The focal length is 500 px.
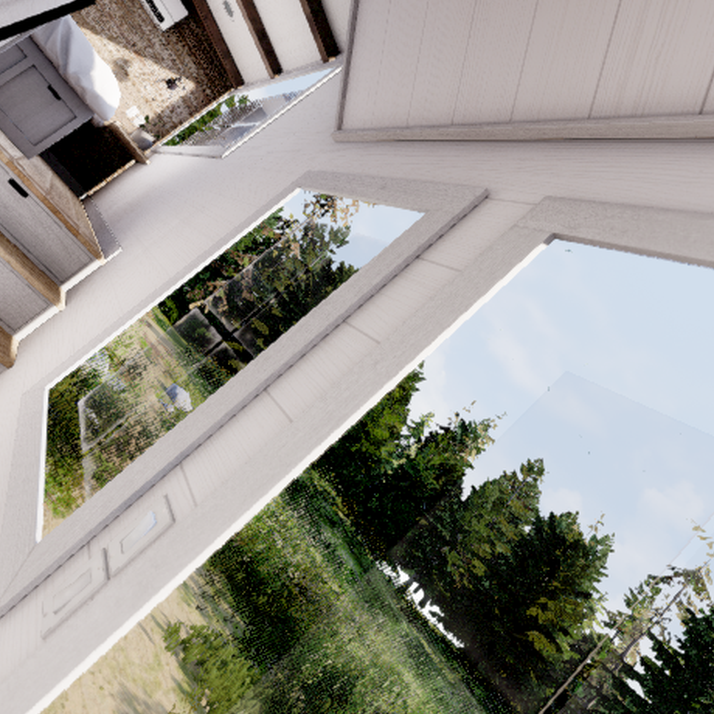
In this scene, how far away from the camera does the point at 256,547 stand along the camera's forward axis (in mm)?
10867

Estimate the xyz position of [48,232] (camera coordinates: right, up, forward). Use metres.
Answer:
(-1.54, 0.63, 2.43)

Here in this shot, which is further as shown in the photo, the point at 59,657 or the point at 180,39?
the point at 180,39

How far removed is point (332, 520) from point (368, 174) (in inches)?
1175

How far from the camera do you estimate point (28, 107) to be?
3.08m

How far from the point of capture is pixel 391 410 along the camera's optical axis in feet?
176

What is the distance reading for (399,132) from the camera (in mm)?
1645

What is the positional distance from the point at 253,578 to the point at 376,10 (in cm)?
1018

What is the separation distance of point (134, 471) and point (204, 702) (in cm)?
624

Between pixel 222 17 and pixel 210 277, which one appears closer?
pixel 222 17

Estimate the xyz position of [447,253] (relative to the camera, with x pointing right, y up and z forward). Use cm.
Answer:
(19, 22, 105)

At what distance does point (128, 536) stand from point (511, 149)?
121 cm

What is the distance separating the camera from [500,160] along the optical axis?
123 cm

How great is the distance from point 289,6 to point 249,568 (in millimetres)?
9383

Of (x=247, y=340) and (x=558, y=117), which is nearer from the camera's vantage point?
(x=558, y=117)

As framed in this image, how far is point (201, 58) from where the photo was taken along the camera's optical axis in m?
5.36

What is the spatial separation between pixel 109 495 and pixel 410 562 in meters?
57.5

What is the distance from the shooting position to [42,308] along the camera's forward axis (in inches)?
90.5

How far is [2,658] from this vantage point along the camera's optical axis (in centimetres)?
84

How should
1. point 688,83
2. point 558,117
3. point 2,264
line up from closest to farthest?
point 688,83
point 558,117
point 2,264

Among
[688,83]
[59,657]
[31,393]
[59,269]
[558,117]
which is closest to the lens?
[59,657]

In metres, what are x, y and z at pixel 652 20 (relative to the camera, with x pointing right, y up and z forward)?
(0.59, 0.67, 0.98)

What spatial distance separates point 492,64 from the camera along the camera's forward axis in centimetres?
133
